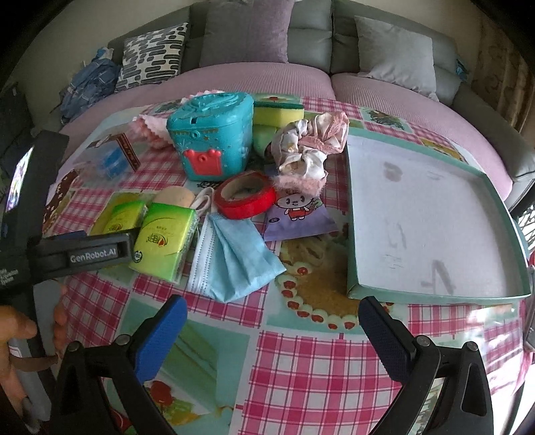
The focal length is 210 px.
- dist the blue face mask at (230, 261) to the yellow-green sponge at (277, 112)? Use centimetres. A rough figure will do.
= 18
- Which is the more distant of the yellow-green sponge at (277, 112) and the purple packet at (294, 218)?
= yellow-green sponge
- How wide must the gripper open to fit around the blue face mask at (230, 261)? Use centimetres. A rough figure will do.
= 7
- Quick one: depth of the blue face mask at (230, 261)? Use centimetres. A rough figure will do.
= 15
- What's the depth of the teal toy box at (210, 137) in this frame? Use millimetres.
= 166
